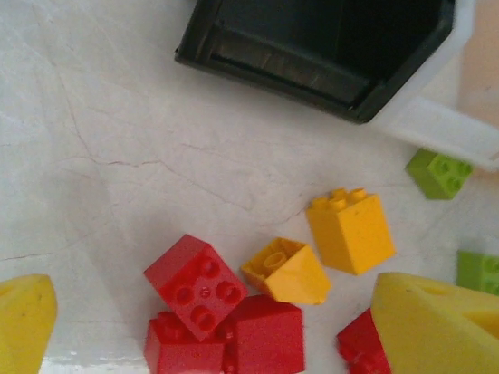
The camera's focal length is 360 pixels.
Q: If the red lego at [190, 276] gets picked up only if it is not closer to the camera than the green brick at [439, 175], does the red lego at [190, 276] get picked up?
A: No
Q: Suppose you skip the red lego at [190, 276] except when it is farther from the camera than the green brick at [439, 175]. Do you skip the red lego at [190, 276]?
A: Yes
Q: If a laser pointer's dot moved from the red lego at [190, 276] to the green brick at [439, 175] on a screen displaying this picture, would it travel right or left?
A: Right
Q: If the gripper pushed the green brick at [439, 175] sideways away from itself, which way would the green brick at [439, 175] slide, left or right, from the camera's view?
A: Right
